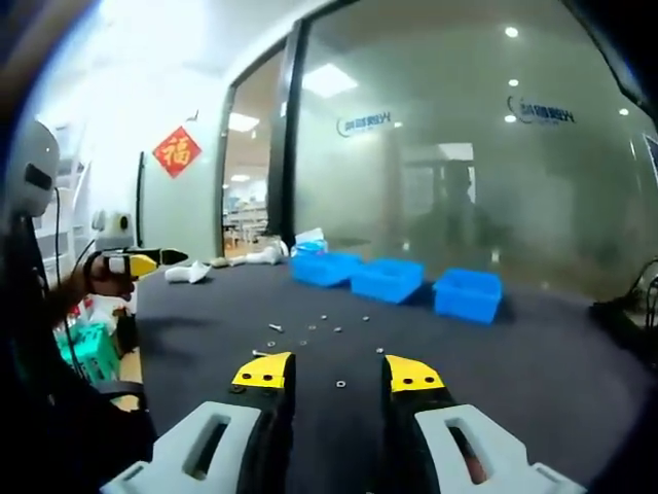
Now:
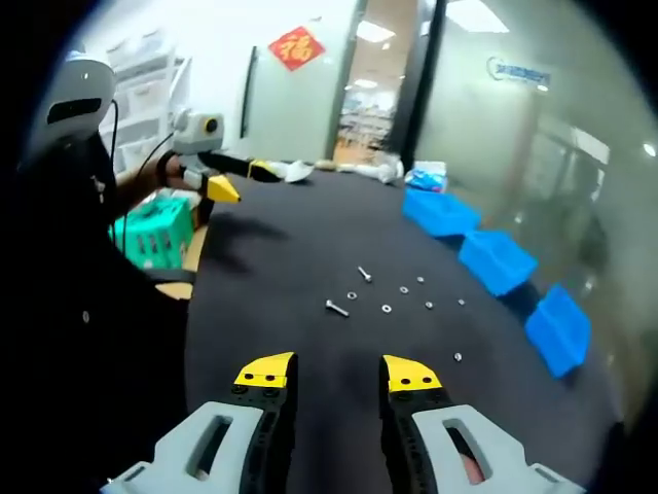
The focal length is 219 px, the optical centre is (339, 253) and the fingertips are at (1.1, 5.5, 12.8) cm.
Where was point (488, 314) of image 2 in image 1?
[395, 317]
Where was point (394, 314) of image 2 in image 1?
[310, 344]
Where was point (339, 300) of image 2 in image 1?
[262, 349]
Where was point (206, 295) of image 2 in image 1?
[158, 385]
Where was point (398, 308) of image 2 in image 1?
[312, 340]
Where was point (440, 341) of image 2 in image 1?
[360, 347]
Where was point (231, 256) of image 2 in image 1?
[166, 347]
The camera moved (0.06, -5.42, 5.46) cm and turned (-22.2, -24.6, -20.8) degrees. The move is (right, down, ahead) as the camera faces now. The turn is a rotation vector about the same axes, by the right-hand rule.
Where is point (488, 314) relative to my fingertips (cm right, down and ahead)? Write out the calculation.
Same point in image 1: (395, 317)
Lens distortion: too large to triangulate
Depth ≈ 24.7 cm
Right of the camera ≈ 21.0 cm
Down from the camera ≈ 8.5 cm
From the fingertips = (right, down, depth) − fingertips = (21.0, 8.5, 24.7) − (1.1, 5.5, 12.8) = (19.9, 3.0, 11.9) cm
If I closed now, would that point be between the fingertips? no
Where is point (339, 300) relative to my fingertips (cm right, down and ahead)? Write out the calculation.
Same point in image 1: (262, 349)
Lens distortion: too large to triangulate
Depth ≈ 23.2 cm
Right of the camera = (x − centre x) × depth ÷ focal length = (339 − 339) × 23.2 ÷ 219 = 0.0 cm
Down from the camera = (y − centre y) × depth ÷ focal length = (300 − 253) × 23.2 ÷ 219 = 5.0 cm
From the fingertips = (right, down, depth) − fingertips = (0.0, 5.0, 23.2) − (1.1, 5.5, 12.8) = (-1.1, -0.5, 10.4) cm
If I closed now, would that point be between the fingertips? no
